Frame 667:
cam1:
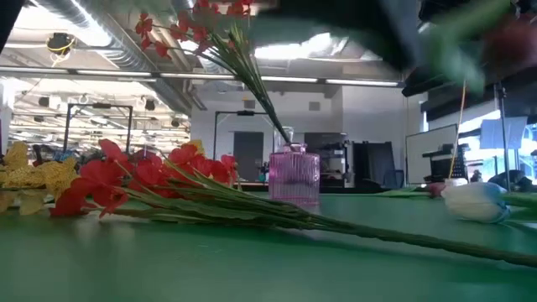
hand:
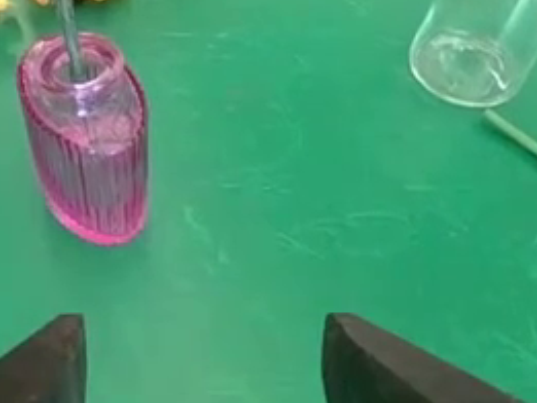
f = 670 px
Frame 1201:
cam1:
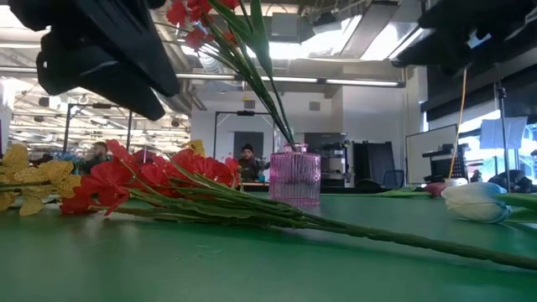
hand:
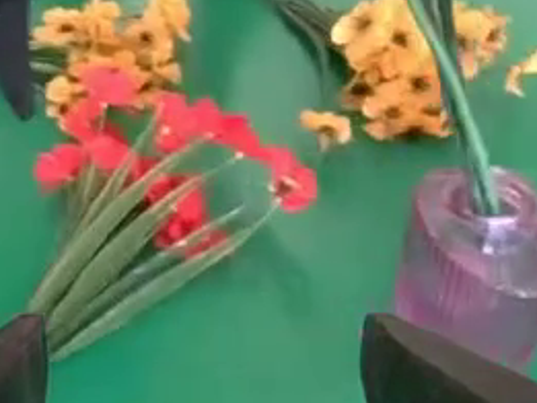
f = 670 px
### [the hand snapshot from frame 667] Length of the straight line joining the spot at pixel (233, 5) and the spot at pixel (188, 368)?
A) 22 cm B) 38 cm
A) 22 cm

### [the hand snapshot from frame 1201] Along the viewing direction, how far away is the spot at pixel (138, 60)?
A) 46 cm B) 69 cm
A) 46 cm

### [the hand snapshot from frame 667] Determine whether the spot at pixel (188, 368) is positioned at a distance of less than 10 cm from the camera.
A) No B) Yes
A) No

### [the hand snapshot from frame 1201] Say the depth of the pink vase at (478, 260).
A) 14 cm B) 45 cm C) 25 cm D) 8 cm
C) 25 cm

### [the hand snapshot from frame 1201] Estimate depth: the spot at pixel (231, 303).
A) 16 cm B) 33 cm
B) 33 cm

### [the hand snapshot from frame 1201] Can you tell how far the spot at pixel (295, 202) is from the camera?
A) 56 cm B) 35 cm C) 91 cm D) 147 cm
B) 35 cm

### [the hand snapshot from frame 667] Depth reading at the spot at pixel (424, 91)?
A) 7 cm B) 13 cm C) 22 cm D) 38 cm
D) 38 cm

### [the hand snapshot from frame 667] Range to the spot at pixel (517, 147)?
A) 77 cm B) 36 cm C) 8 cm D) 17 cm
B) 36 cm

